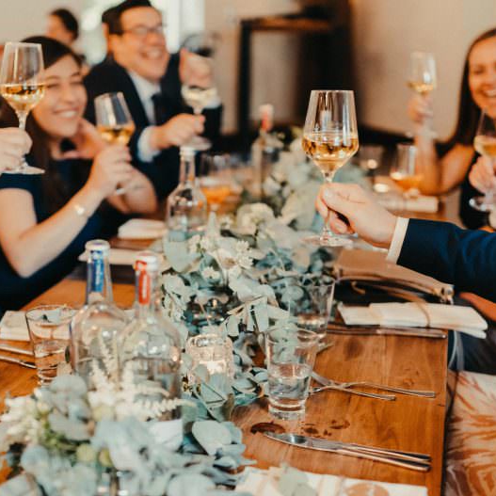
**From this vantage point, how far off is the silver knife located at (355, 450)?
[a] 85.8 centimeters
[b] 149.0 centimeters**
b

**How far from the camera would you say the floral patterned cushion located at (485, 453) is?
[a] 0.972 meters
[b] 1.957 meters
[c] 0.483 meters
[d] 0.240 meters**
b

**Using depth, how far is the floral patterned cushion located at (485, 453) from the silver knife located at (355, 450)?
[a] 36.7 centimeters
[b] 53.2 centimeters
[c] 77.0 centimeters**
b

